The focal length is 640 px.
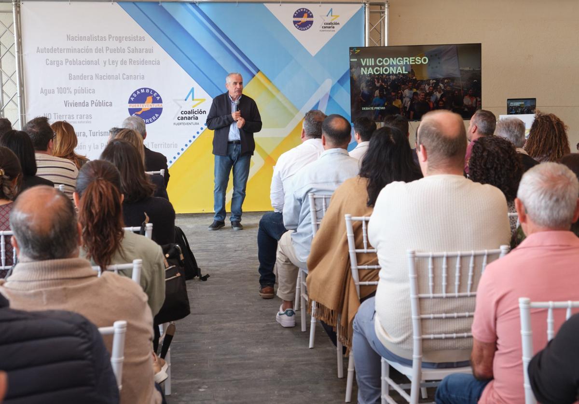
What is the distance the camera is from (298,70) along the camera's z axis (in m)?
7.60

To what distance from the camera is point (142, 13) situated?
24.0ft

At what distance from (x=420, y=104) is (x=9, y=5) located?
4868 millimetres

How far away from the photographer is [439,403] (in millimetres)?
2010

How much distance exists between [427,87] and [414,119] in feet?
1.26

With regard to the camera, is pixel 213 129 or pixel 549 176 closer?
pixel 549 176

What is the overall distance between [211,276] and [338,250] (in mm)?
2535

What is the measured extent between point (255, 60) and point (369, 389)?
5.61m

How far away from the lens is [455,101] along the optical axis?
7.16 m

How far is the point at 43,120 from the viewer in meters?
4.15

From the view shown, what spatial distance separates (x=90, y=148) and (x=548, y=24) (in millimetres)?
6000

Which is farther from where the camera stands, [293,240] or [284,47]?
[284,47]

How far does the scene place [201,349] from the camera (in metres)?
3.55

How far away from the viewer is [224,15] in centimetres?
746

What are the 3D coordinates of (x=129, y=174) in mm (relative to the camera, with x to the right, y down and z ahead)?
(-742, -126, 2939)

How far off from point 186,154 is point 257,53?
4.84 ft

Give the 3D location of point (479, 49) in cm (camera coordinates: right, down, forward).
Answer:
(213, -171, 712)

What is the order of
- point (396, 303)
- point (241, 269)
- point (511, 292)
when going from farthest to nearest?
point (241, 269) → point (396, 303) → point (511, 292)

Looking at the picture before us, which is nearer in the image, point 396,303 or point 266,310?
point 396,303

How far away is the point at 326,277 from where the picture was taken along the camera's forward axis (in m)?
2.81

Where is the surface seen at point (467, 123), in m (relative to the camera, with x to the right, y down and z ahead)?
(2.26, -1.00, 8.07)

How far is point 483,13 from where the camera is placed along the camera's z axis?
8172mm

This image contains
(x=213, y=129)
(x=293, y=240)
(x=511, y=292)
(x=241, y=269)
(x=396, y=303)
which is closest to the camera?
(x=511, y=292)
